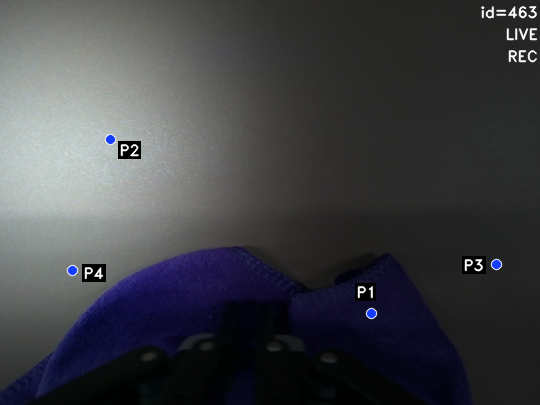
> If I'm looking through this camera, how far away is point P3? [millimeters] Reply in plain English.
It's about 160 millimeters away.
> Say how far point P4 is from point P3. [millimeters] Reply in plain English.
Roughly 219 millimeters.
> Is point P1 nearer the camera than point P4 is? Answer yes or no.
Yes
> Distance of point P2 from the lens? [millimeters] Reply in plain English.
It's about 171 millimeters away.
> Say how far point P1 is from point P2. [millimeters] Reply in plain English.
About 155 millimeters apart.
